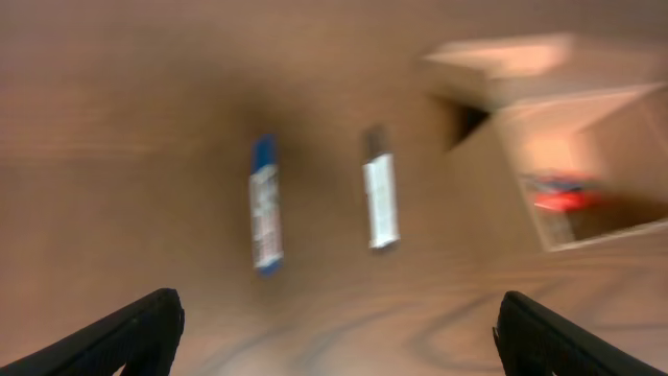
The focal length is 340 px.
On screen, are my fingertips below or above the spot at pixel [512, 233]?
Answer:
The fingertips appear below the spot at pixel [512, 233] in the photo.
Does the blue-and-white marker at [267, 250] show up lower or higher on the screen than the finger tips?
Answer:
The blue-and-white marker at [267, 250] is higher in the 2D image.
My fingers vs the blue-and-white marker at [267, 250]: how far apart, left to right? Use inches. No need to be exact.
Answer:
About 3 in left.
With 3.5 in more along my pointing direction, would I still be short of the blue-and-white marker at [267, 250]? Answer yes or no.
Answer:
yes
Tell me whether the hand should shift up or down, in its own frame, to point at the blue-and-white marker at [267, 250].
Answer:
The gripper should go down.
